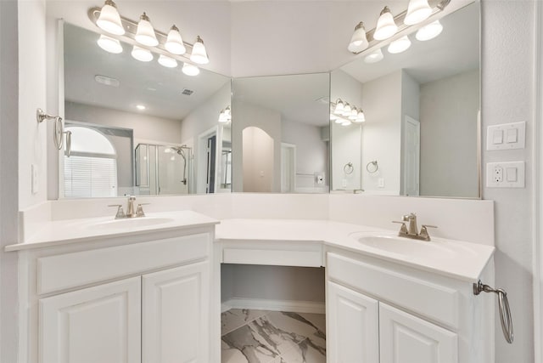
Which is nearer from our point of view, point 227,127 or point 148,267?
point 148,267

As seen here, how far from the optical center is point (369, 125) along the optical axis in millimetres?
1500

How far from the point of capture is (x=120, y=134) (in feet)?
4.69

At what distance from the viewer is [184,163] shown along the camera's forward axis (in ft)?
5.46

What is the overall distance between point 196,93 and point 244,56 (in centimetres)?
51

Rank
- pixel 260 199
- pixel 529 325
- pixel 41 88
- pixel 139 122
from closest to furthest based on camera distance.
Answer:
pixel 529 325
pixel 41 88
pixel 139 122
pixel 260 199

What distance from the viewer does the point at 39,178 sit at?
105cm

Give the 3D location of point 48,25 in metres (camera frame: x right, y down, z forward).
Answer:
(-1.20, -0.84, 1.21)

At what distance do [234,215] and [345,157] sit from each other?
0.98m

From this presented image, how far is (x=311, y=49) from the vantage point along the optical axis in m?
1.74

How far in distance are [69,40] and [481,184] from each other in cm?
226

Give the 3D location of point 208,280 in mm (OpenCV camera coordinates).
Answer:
(-336, 524, 1193)

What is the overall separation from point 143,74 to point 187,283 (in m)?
1.36

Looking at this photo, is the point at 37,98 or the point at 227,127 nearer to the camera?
the point at 37,98

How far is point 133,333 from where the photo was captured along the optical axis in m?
0.96

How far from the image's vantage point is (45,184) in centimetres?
117

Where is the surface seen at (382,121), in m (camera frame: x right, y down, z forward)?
(0.71, -0.38, 1.43)

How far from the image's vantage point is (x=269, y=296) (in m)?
1.88

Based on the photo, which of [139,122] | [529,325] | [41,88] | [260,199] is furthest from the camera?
[260,199]

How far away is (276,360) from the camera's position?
52.9 inches

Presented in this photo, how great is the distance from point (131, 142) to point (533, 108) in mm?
2042

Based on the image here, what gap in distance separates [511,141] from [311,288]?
1.52m

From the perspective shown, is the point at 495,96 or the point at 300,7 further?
the point at 300,7
